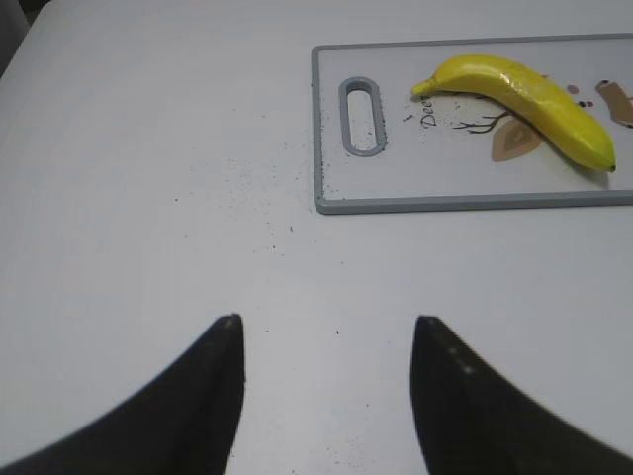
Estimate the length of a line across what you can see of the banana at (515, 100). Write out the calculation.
True span ≈ 16.3 cm
Endpoints: (438, 69), (610, 138)
Apparent span = √((610 − 438)² + (138 − 69)²) = 185 px
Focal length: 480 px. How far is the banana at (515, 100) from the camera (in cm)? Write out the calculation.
Depth = focal length × true span / apparent span = 480 × 16.3 / 185 = 42.3 cm
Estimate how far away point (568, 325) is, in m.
0.341
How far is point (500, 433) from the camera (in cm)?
7.1
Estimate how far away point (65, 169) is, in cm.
46.4
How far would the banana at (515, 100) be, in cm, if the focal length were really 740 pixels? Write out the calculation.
Depth = focal length × true span / apparent span = 740 × 16.3 / 185 = 65.2 cm
